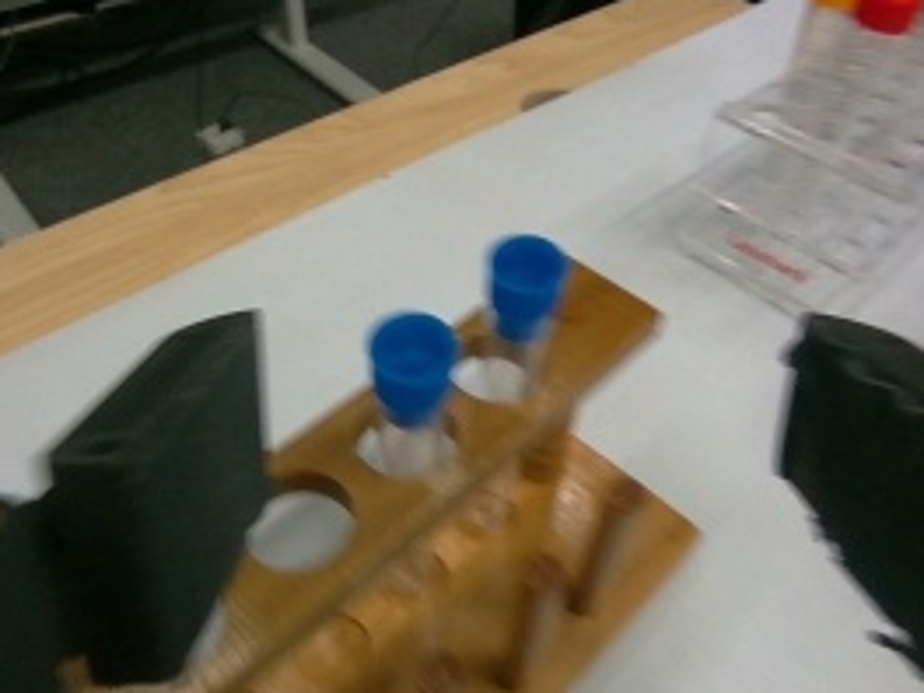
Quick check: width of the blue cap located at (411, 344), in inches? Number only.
0.5
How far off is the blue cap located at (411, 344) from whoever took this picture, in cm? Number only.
13.8
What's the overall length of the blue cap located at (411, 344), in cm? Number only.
2.1
